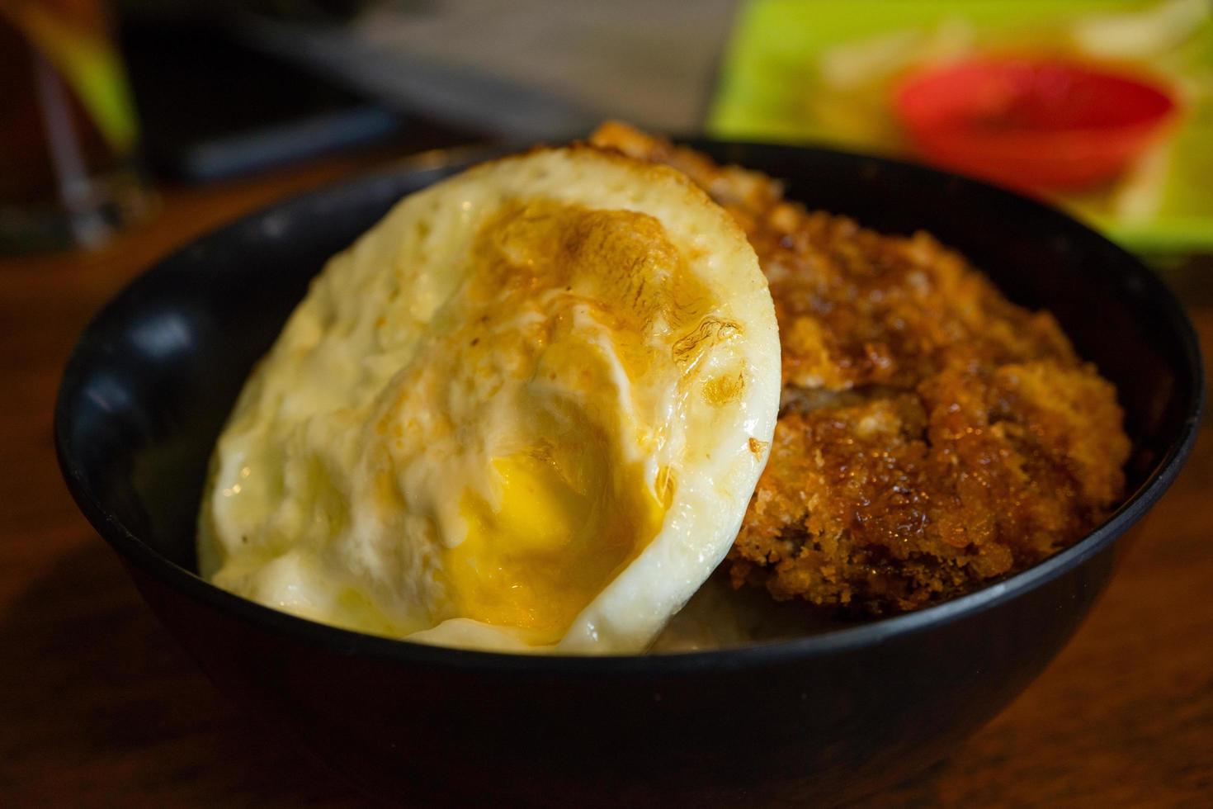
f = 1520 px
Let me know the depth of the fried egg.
The distance from the camera to the fried egg is 23 centimeters.

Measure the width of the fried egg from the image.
The span of the fried egg from edge to edge is 9 centimeters.

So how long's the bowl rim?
The length of the bowl rim is about 14 centimeters.

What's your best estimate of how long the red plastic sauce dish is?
In the real world, the longest dimension of the red plastic sauce dish is about 8 centimeters.

